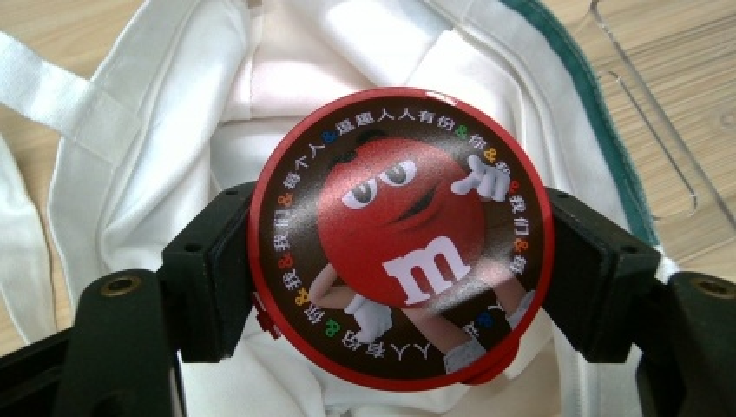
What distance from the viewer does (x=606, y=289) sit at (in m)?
0.069

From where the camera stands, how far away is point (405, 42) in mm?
213

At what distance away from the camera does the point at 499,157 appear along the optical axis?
71 mm

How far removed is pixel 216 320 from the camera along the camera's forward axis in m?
0.069

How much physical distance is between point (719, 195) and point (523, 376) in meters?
0.190

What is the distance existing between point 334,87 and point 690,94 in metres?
0.263

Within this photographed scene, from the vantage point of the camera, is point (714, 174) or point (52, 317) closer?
point (52, 317)

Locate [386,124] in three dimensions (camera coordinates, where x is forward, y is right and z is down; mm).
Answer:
(72, 3, -16)

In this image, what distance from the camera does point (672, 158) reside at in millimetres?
262

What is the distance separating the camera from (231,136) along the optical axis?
0.780 feet

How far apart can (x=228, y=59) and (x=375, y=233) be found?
17.8 cm

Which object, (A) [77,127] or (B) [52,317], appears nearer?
(A) [77,127]

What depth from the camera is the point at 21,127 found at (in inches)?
9.57

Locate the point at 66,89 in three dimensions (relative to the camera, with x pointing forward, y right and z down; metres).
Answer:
(0.144, -0.116, -0.046)

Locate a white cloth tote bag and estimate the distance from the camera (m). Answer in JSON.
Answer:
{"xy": [287, 79], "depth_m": 0.225}

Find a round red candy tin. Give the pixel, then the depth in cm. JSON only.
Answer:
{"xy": [400, 235], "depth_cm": 6.7}

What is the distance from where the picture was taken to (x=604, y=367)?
0.131m

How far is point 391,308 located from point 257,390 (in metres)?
0.122

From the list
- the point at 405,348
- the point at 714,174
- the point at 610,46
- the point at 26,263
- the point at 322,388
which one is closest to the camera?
the point at 405,348
